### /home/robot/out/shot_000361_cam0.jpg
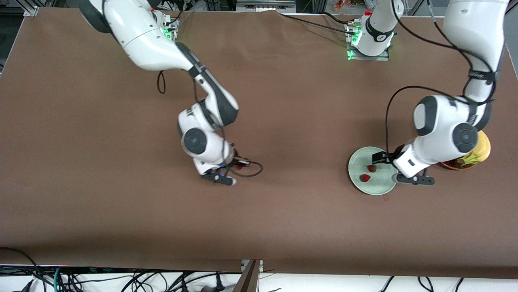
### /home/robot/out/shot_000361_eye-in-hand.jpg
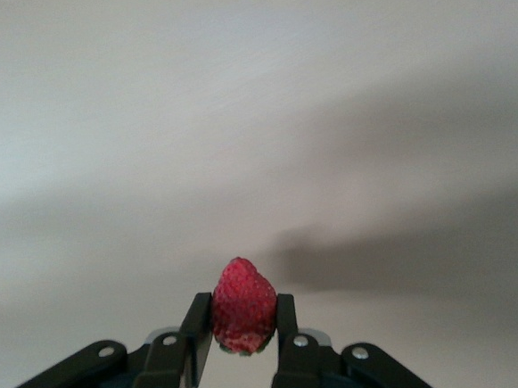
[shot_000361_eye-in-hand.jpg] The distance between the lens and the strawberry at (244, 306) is 14 centimetres.
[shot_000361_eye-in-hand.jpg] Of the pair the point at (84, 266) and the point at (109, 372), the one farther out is the point at (84, 266).
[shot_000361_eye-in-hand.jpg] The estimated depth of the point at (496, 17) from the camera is 14 centimetres.
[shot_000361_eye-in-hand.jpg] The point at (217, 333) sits 14 centimetres from the camera.
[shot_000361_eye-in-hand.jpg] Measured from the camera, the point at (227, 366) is 23 centimetres away.
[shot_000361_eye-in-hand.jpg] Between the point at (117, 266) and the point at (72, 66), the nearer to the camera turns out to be the point at (72, 66).
